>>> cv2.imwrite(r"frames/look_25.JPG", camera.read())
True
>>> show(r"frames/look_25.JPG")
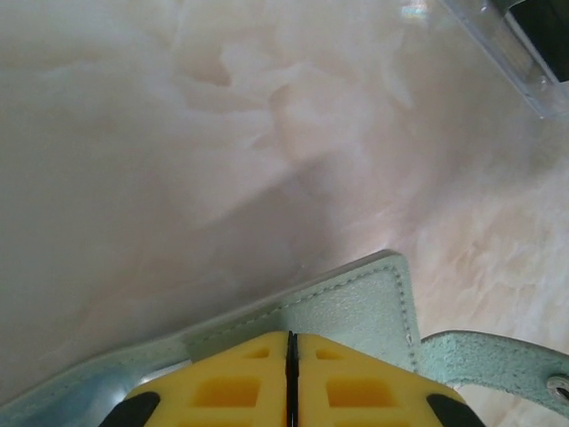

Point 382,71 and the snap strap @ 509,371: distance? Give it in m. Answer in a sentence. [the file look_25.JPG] The distance of point 382,71 from the snap strap @ 509,371 is about 0.099 meters.
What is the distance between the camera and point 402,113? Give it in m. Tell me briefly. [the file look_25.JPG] Point 402,113 appears at a camera distance of 0.135 meters.
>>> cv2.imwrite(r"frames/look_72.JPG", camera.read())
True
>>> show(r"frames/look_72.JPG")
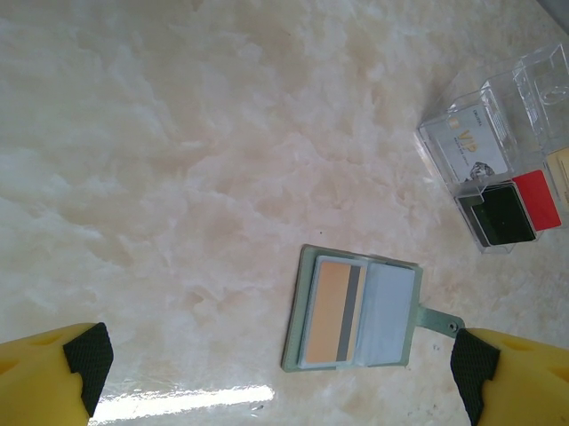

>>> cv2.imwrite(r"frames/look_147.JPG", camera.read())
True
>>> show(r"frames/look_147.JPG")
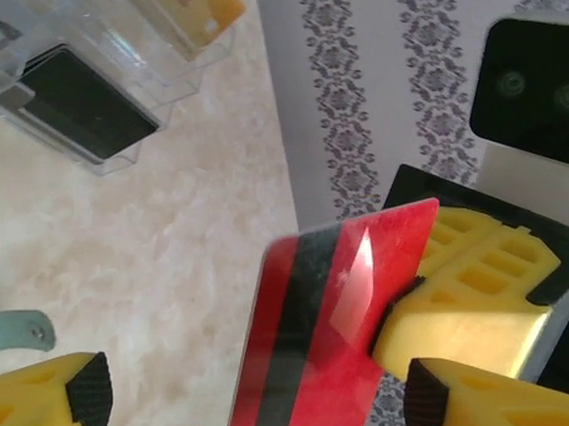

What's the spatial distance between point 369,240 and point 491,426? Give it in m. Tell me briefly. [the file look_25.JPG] The straight-line distance between point 369,240 and point 491,426 is 0.169 meters.
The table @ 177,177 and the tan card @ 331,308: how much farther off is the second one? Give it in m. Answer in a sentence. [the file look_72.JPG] The difference in camera distance, the tan card @ 331,308 minus the table @ 177,177, is 0.065 meters.
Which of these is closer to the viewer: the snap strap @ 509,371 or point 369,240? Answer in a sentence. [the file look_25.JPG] Between the snap strap @ 509,371 and point 369,240, the one more in the foreground is the snap strap @ 509,371.
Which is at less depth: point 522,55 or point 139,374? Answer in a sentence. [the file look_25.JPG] Comparing point 522,55 and point 139,374, the smaller distance from the camera belongs to point 139,374.
